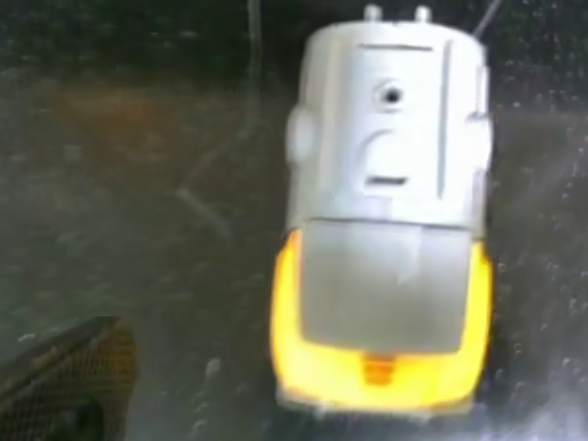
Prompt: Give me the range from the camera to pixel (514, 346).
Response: approximately 7.4 in

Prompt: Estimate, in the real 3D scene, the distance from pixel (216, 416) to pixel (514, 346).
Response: approximately 3.9 in

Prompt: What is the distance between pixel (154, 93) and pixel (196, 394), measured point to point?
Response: approximately 4.2 in

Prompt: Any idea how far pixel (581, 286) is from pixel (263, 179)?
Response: approximately 4.5 in

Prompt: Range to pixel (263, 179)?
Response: approximately 8.2 in

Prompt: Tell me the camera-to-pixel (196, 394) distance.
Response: approximately 7.8 in

